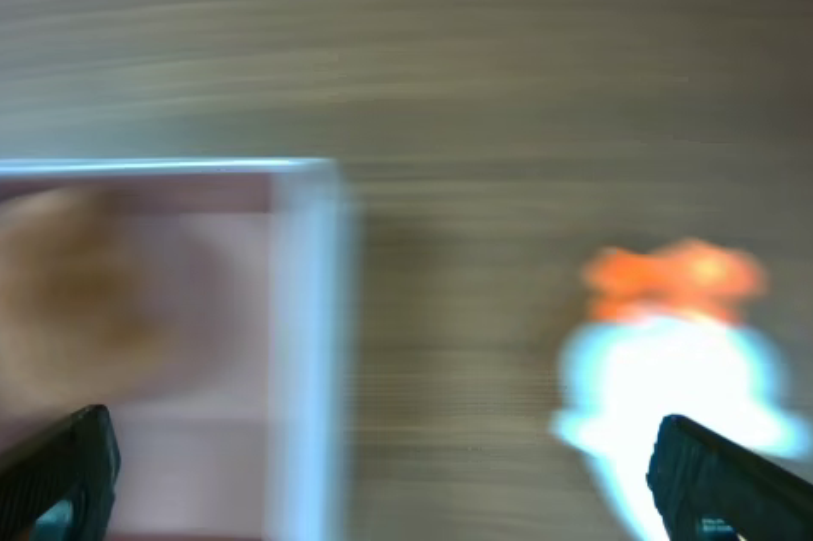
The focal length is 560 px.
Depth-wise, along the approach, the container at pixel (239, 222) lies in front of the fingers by 24.1 cm.
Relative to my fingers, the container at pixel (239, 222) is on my left.
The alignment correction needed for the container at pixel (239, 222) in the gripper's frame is 9.6 cm left and 6.6 cm down.
